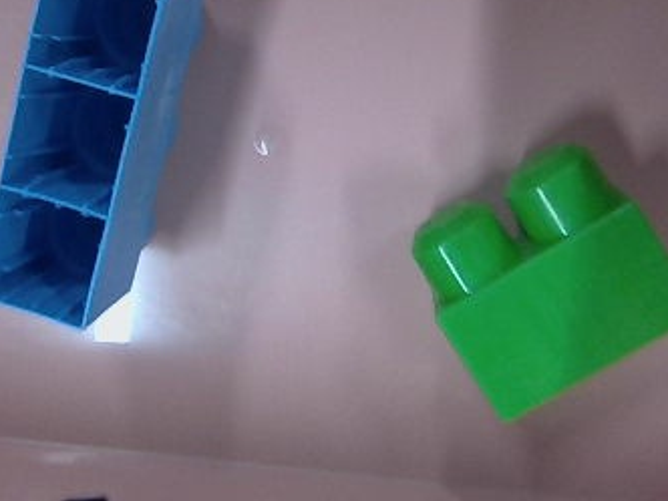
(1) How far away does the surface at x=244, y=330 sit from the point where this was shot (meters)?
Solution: 0.308 m from the camera.
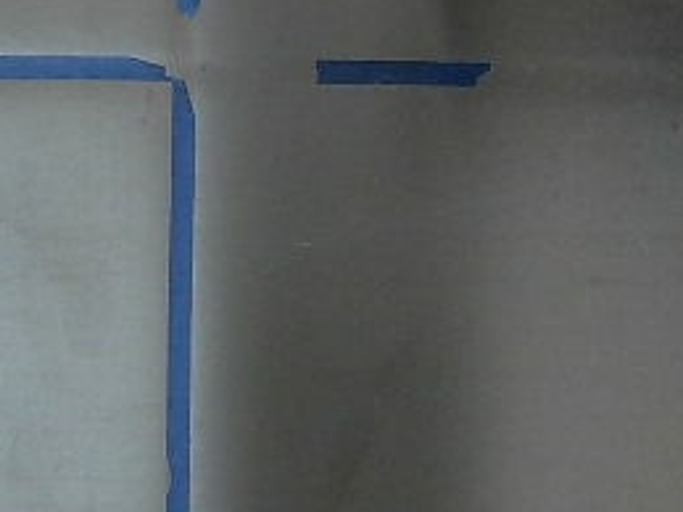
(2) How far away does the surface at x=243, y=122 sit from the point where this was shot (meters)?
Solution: 0.513 m from the camera.
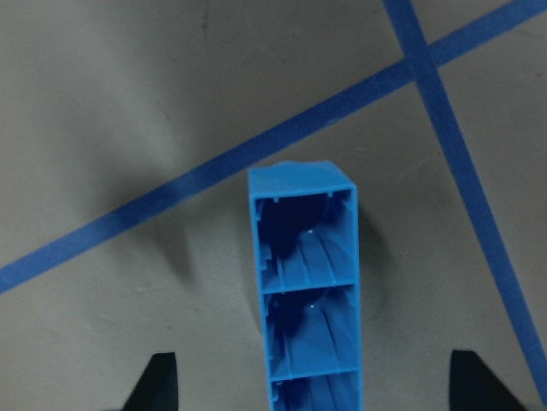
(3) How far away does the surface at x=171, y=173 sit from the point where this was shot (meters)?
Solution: 0.183 m from the camera.
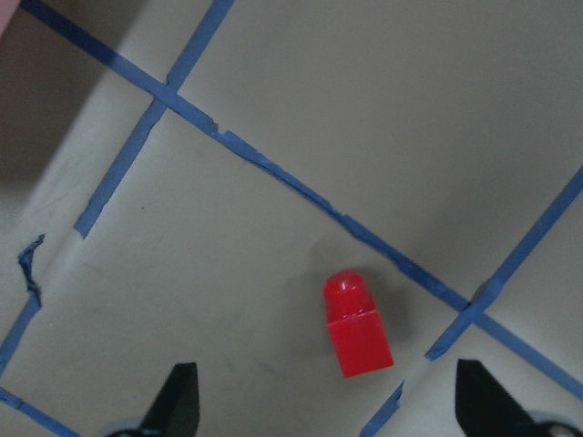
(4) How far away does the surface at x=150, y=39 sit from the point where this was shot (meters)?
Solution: 0.245 m from the camera.
